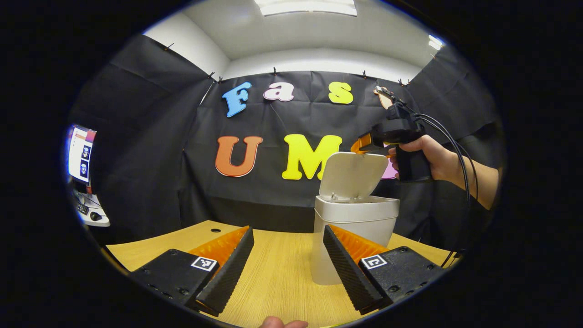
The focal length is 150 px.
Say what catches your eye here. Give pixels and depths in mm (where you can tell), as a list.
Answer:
- lit monitor (82, 152)
- white bin (360, 223): 254 mm
- wooden table (278, 273): 342 mm

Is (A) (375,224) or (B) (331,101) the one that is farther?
(B) (331,101)

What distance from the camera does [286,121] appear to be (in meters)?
0.936

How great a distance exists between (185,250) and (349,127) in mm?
1172

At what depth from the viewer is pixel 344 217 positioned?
0.853 ft

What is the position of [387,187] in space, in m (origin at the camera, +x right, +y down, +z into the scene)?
(0.610, 0.149, 0.755)

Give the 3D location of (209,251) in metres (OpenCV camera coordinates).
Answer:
(-0.063, 0.075, 0.082)

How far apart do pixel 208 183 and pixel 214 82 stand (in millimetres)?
1039

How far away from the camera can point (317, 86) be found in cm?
97.4

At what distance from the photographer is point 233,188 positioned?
83.4cm

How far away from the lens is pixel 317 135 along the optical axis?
0.896m

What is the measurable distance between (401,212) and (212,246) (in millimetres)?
1010

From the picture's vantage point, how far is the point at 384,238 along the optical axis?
0.251 m

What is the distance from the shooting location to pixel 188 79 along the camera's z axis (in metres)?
0.708

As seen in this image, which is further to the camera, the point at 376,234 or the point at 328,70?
the point at 328,70

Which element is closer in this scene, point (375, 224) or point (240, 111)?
point (375, 224)

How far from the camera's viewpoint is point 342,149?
0.858 meters

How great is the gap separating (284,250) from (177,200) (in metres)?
0.772
